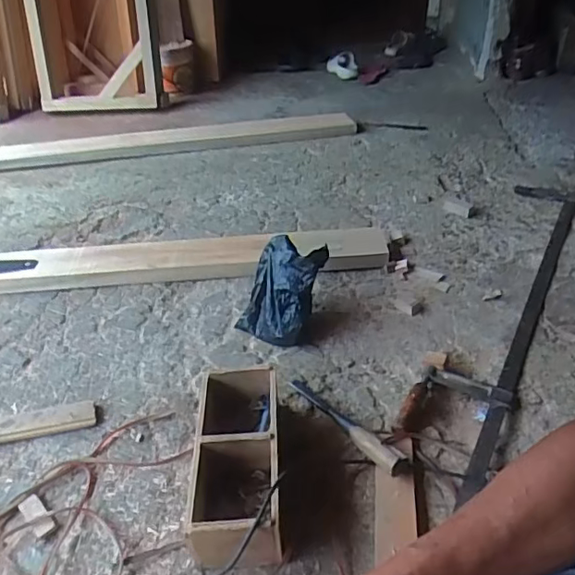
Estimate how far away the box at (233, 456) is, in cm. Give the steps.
Opposite edges: (236, 370), (242, 565)
Real size ≈ 30.3 cm
Size in the image = √((242 − 236)² + (565 − 370)²) = 195 px
Focal length ≈ 550 px
Depth = focal length × real size ÷ size in the image = 550 × 30.3 ÷ 195 = 85.5 cm
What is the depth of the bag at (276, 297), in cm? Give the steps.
Opposite edges: (287, 234), (252, 336)
Real size ≈ 22.2 cm
Size in the image = √((287 − 252)² + (336 − 234)²) = 108 px
Depth = focal length × real size ÷ size in the image = 550 × 22.2 ÷ 108 = 113.1 cm
